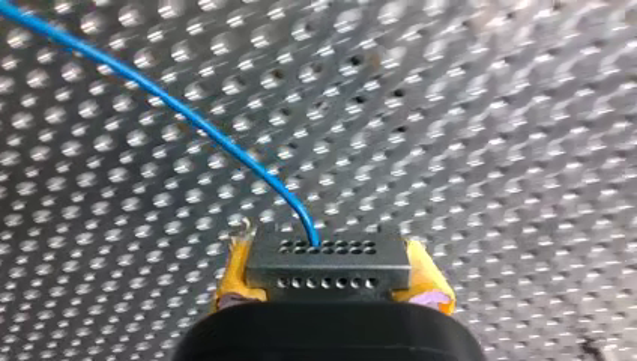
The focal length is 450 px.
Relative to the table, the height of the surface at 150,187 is 0.0 centimetres.
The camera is 22.1 centimetres above the table.
